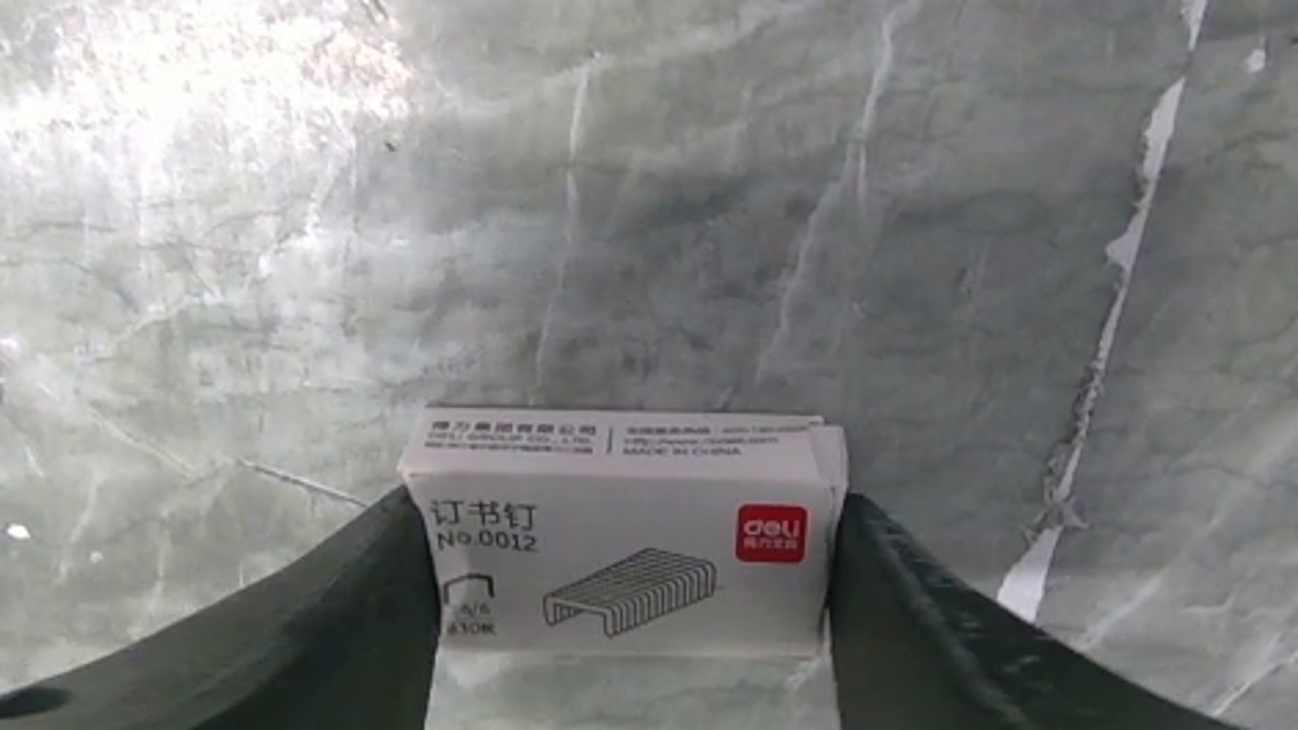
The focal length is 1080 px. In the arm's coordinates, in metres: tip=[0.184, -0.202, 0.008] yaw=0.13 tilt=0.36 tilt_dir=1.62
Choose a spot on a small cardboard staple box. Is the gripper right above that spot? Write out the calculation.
Small cardboard staple box: pixel (588, 530)
Where the gripper would land: (642, 512)
Offset right in the picture: about -0.006 m
Offset up in the picture: about 0.008 m
Picture right, in the arm's axes = (cos(yaw), sin(yaw)) = (cos(0.13), sin(0.13)) = (0.992, 0.130)
Picture up, in the arm's axes = (-sin(yaw), cos(yaw)) = (-0.130, 0.992)
Move = offset right * picture right + offset up * picture up = -0.006 * (0.992, 0.130) + 0.008 * (-0.130, 0.992) = (-0.007, 0.007) m
Target = tip + move = (0.184, -0.202) + (-0.007, 0.007) = (0.177, -0.195) m
Distance to move = sqrt((-0.007)^2 + 0.007^2) = 0.010 m
Lined up (within 0.02 m)? 0.010 < 0.02, so yes
